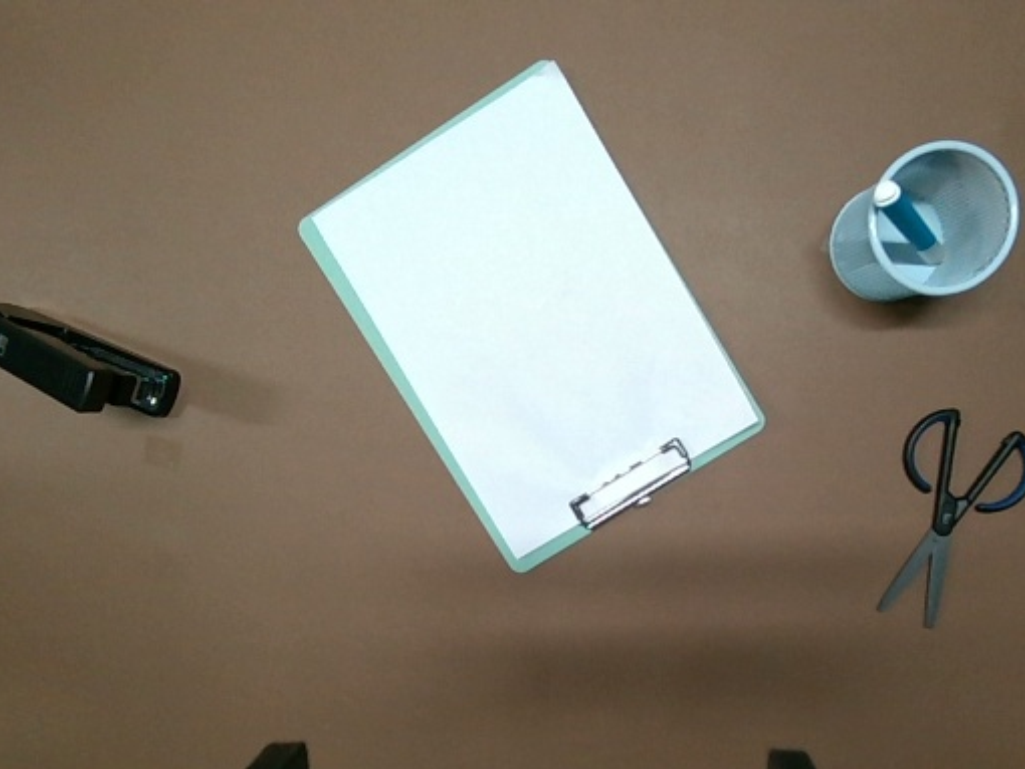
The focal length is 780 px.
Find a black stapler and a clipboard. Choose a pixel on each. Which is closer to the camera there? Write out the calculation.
Black stapler: pixel (73, 362), depth ≈ 50.9 cm
Clipboard: pixel (531, 302), depth ≈ 57.3 cm
Comparison: 50.9 < 57.3
Closer: black stapler
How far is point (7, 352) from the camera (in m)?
0.532
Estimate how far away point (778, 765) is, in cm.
14.0
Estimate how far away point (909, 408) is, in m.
0.572
